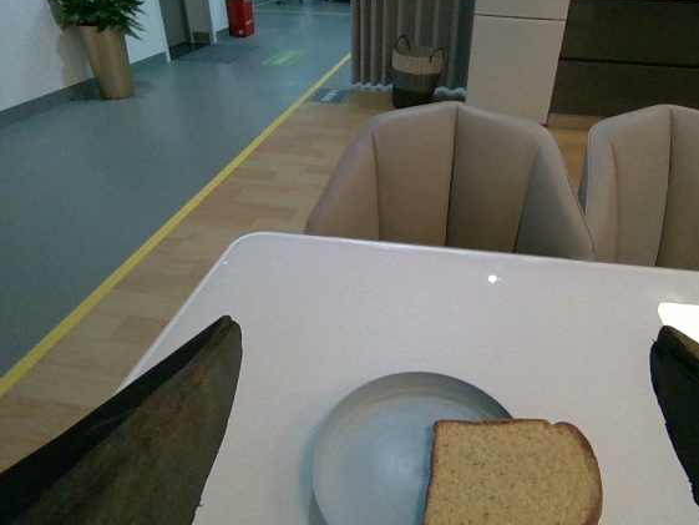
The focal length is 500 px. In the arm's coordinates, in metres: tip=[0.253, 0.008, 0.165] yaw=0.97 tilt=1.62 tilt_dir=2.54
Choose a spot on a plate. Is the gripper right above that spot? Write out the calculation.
Plate: pixel (375, 443)
Spot straight below the gripper: below the picture
Gap right in the picture ~ -0.018 m
Gap up in the picture ~ 0.249 m
Picture right, in the arm's axes = (cos(yaw), sin(yaw)) = (cos(0.97), sin(0.97)) = (0.565, 0.825)
Picture up, in the arm's axes = (-sin(yaw), cos(yaw)) = (-0.825, 0.565)
Move = gap right * picture right + gap up * picture up = -0.018 * (0.565, 0.825) + 0.249 * (-0.825, 0.565) = (-0.216, 0.126) m
Target = tip + move = (0.253, 0.008) + (-0.216, 0.126) = (0.037, 0.134) m
Distance to move = sqrt((-0.216)**2 + 0.126**2) = 0.250 m
Lined up (within 0.02 m)? 0.250 >= 0.02, so no
